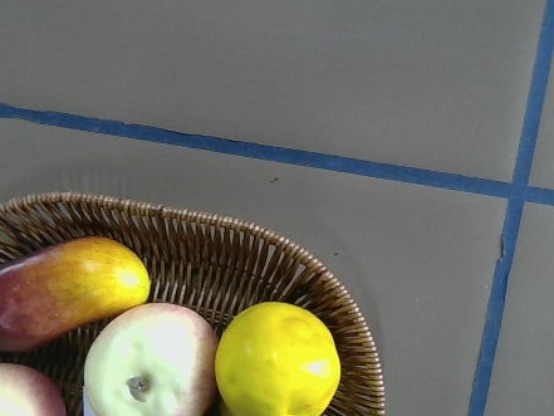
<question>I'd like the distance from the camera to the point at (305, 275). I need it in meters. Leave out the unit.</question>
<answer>0.352</answer>
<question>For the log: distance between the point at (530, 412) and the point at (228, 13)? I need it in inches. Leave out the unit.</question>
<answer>13.1</answer>
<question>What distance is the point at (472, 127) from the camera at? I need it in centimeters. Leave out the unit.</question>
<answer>37.7</answer>
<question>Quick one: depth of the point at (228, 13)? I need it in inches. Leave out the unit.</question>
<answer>15.8</answer>
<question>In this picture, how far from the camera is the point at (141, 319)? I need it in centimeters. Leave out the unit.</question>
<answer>33.2</answer>
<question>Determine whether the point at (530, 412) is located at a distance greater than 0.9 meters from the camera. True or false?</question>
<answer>false</answer>
